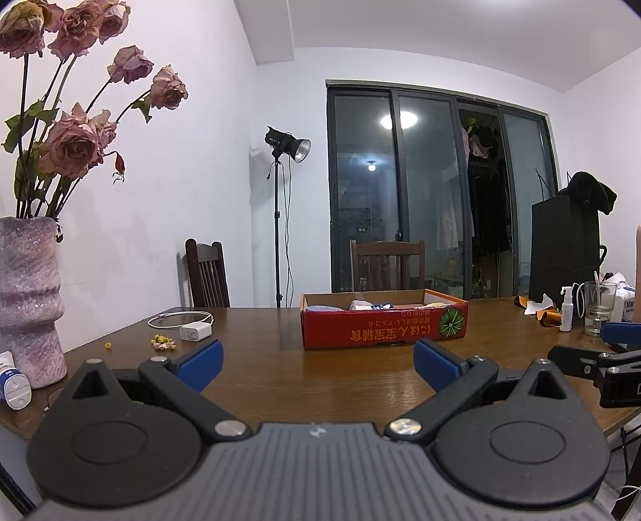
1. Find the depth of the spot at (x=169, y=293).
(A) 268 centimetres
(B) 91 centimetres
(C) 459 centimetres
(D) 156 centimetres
(B)
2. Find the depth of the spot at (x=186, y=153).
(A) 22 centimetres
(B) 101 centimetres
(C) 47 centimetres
(B)
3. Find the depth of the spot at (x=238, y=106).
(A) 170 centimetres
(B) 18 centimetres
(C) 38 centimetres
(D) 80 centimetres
(A)
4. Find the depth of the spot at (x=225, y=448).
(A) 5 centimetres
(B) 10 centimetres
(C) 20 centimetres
(A)
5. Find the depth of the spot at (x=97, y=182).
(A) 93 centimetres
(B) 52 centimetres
(B)
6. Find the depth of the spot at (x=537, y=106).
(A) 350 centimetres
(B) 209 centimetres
(B)
